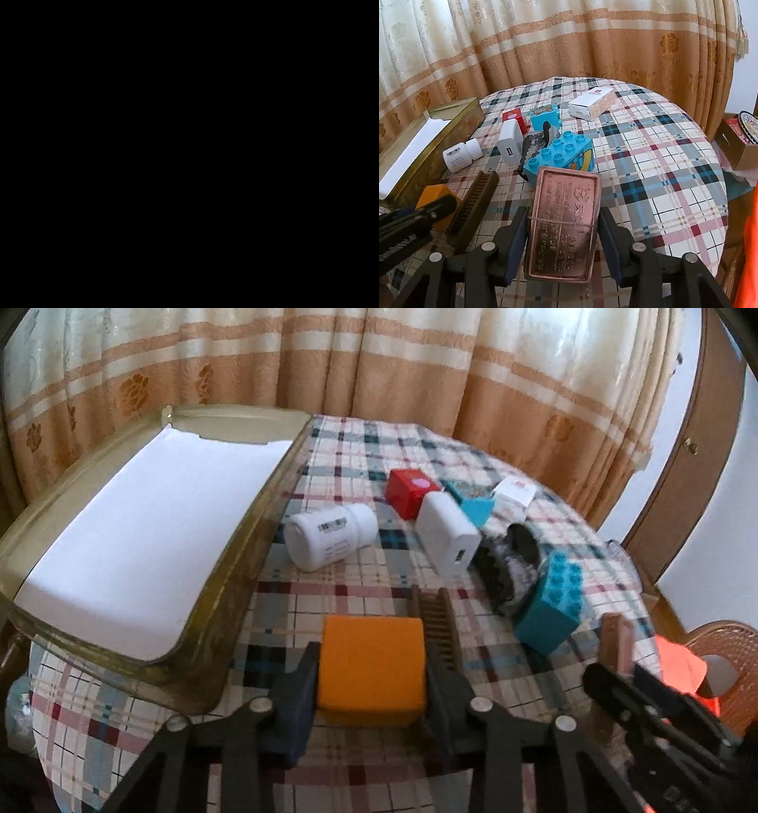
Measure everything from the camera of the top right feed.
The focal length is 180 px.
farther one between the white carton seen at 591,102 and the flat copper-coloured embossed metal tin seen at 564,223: The white carton
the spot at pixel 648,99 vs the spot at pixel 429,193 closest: The spot at pixel 429,193
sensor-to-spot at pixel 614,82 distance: 37.4 cm
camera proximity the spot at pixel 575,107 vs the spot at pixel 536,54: The spot at pixel 575,107
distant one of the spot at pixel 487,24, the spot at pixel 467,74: The spot at pixel 467,74
